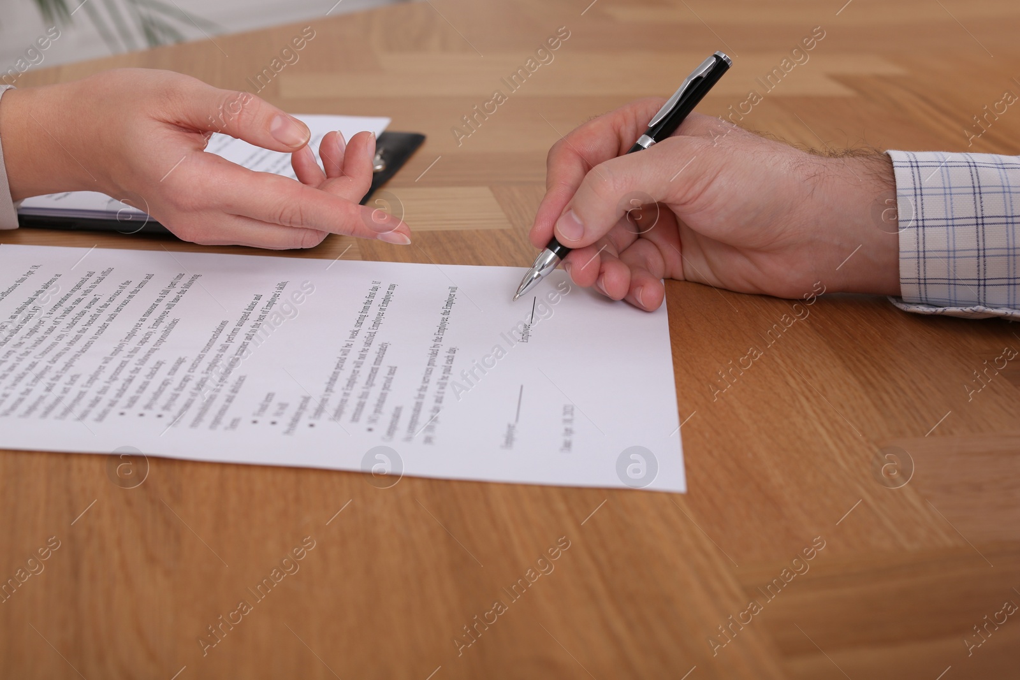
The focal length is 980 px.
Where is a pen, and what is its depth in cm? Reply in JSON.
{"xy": [644, 142], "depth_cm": 44.0}
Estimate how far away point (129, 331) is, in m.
0.39
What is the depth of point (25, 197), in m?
0.47
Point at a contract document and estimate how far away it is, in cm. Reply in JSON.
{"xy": [219, 148], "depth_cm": 54.9}
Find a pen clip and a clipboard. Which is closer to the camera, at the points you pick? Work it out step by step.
Pen clip: pixel (683, 90), depth ≈ 43.9 cm
Clipboard: pixel (382, 173), depth ≈ 53.6 cm
Comparison: 43.9 < 53.6
Answer: pen clip
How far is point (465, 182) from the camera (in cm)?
53.3
